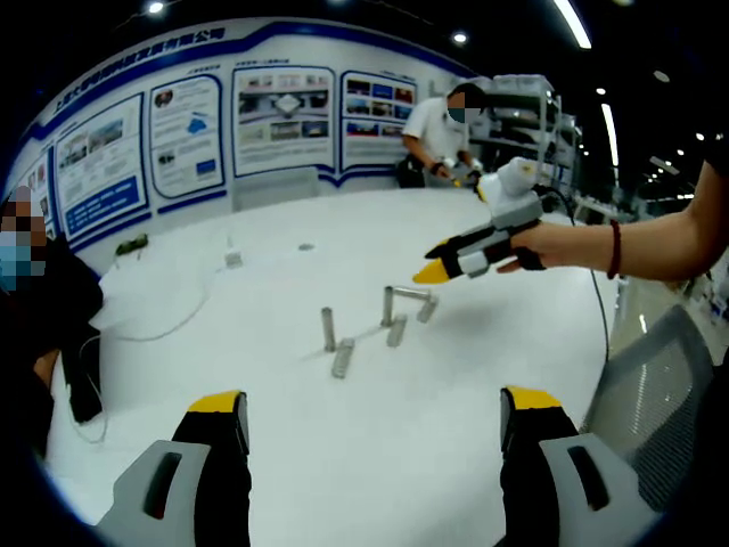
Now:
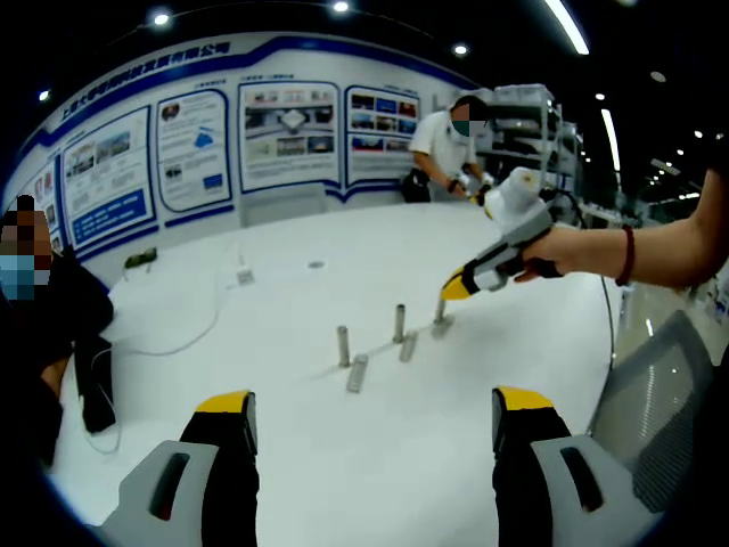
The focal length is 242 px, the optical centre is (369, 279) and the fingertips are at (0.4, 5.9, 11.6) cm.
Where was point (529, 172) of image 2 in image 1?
[527, 163]
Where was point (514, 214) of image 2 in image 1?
[508, 198]
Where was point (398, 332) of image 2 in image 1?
[386, 315]
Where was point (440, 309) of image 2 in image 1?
[429, 294]
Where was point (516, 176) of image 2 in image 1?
[515, 165]
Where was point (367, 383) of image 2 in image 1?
[353, 368]
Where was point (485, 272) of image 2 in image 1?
[472, 254]
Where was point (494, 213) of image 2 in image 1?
[488, 196]
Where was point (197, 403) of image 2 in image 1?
[189, 403]
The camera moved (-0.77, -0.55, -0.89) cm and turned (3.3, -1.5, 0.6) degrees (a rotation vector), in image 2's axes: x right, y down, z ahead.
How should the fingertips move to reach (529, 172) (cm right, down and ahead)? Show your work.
In image 1: (527, 163)
Lens distortion: too large to triangulate
Estimated depth ≈ 20.0 cm
Right of the camera ≈ 17.1 cm
Down from the camera ≈ -11.5 cm
Offset = (right, down, depth) - fingertips = (17.1, -11.5, 20.0) - (0.4, 5.9, 11.6) = (16.7, -17.4, 8.4) cm
Between the fingers? no
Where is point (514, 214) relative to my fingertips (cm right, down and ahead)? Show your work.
In image 1: (508, 198)
Lens distortion: too large to triangulate
Estimated depth ≈ 22.3 cm
Right of the camera ≈ 15.7 cm
Down from the camera ≈ -7.0 cm
Offset = (right, down, depth) - fingertips = (15.7, -7.0, 22.3) - (0.4, 5.9, 11.6) = (15.3, -12.9, 10.7) cm
Between the fingers? no
